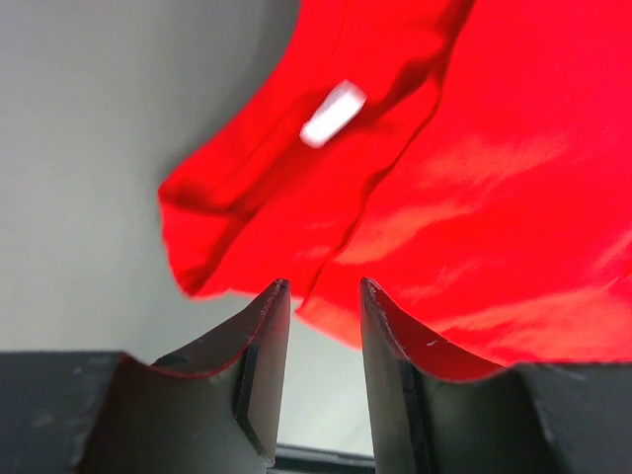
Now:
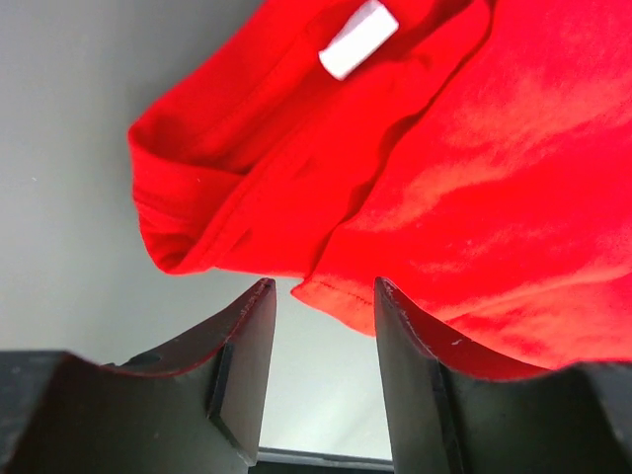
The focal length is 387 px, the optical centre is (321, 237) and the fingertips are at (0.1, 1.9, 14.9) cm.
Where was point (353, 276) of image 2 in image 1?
[343, 300]
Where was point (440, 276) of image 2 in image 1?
[420, 298]
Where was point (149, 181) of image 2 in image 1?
[175, 226]
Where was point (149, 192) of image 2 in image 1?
[175, 235]
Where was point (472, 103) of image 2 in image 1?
[433, 156]
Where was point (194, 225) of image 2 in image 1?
[211, 259]
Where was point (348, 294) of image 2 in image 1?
[340, 316]
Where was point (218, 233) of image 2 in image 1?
[231, 263]
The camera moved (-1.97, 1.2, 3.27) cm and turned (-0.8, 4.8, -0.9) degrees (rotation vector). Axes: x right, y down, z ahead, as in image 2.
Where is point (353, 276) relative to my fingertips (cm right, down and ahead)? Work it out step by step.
In image 1: (343, 300)
Lens distortion: small
With the camera's turn undone = (343, 300) rotated by (0.8, -4.8, 0.9) degrees = (310, 294)
Parallax in x = 310 - 353 = -43 px
Pixels from centre = 310 - 321 = -11 px
Depth = (focal length * move right - pixels from centre * move ahead) / parallax = (387 * (-1.97) - (-11) * 3.27) / (-43) = (-762.39 - (-35.97)) / (-43) = -726.42 / (-43) = 16.9 cm
Right of the camera = (x - centre x) * depth / focal length = (353 - 321) * 16.9 / 387 = 1.4 cm
Down from the camera = (y - centre y) * depth / focal length = (276 - 237) * 16.9 / 387 = 1.7 cm
From the fingertips = (right, down, depth) - fingertips = (1.4, 1.7, 16.9) - (0.1, 1.9, 14.9) = (1.3, -0.2, 2.0) cm
Would closing now pinch that exact spot? maybe
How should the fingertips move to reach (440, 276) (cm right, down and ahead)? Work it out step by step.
In image 1: (420, 298)
Lens distortion: small
With the camera's turn undone = (420, 298) rotated by (0.8, -4.8, 0.9) degrees = (385, 293)
Parallax in x = 385 - 440 = -55 px
Pixels from centre = 385 - 321 = 64 px
Depth = (focal length * move right - pixels from centre * move ahead) / parallax = (387 * (-1.97) - 64 * 3.27) / (-55) = (-762.39 - 209.28) / (-55) = -971.67 / (-55) = 17.7 cm
Right of the camera = (x - centre x) * depth / focal length = (440 - 321) * 17.7 / 387 = 5.4 cm
Down from the camera = (y - centre y) * depth / focal length = (276 - 237) * 17.7 / 387 = 1.8 cm
From the fingertips = (right, down, depth) - fingertips = (5.4, 1.8, 17.7) - (0.1, 1.9, 14.9) = (5.3, -0.1, 2.8) cm
Would closing now pinch that exact spot? no
